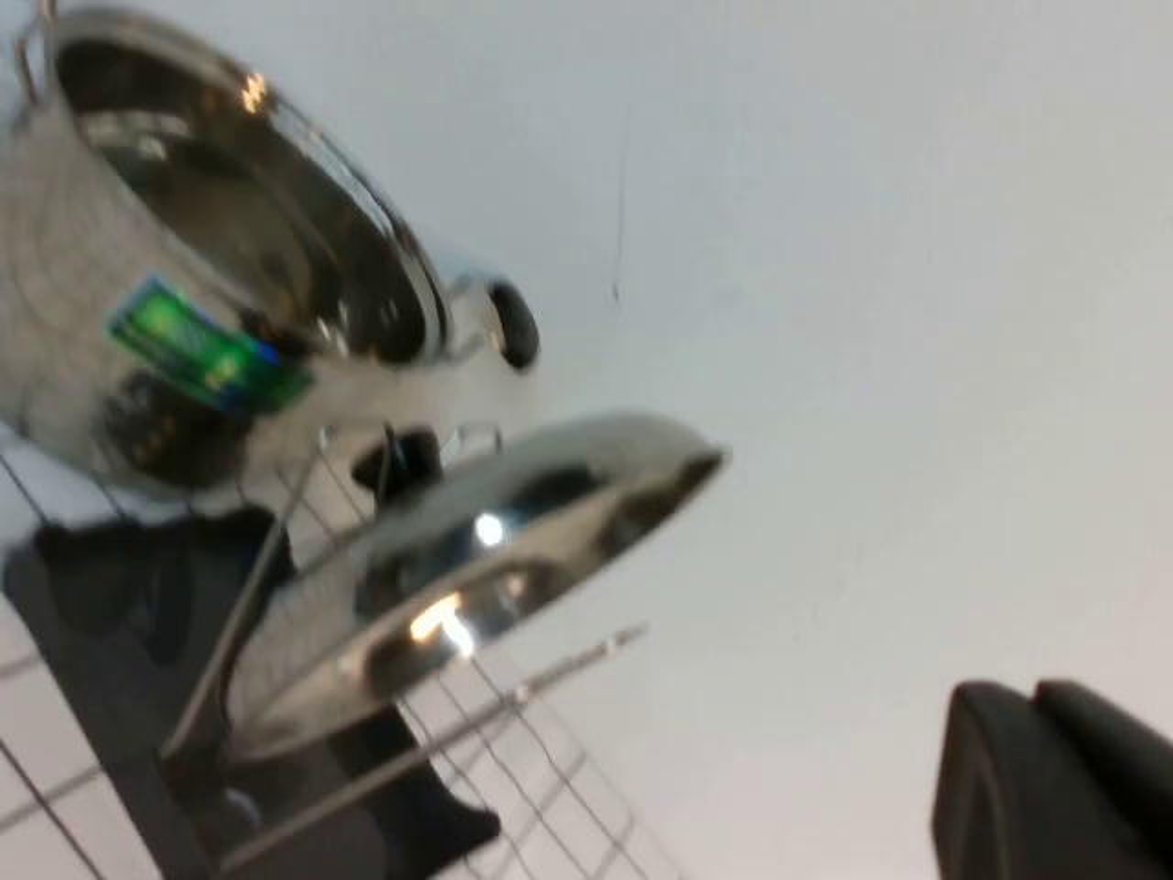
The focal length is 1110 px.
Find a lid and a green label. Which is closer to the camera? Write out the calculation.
Lid: at (470, 554), depth ~ 33.5 cm
Green label: at (222, 367), depth ~ 46.0 cm
Comparison: 33.5 < 46.0
Closer: lid
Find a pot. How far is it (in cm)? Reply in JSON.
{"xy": [213, 292], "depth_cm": 43.5}
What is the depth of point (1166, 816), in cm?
9.0
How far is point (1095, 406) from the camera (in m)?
0.540
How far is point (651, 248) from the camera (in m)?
0.602
